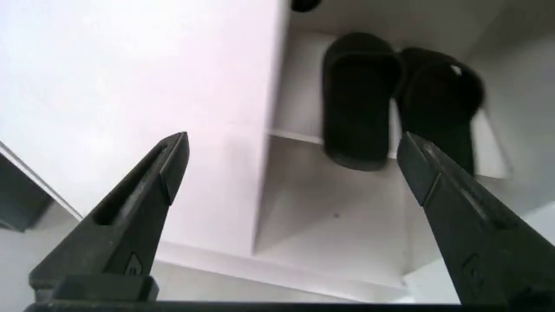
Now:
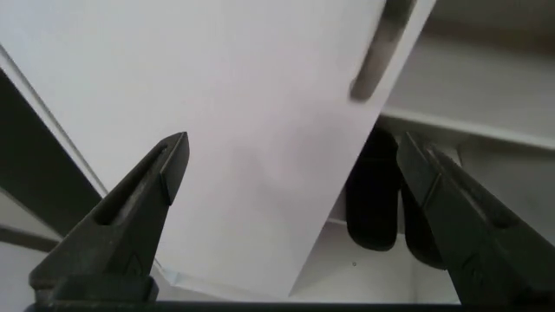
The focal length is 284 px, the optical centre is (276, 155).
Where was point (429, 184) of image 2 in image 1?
on the gripper
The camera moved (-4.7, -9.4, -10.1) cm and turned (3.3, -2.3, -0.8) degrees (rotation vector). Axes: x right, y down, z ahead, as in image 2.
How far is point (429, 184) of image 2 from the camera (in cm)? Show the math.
Match in image 1: it moves with the camera, so can't triangulate
Depth by eye ~ 10.3 cm
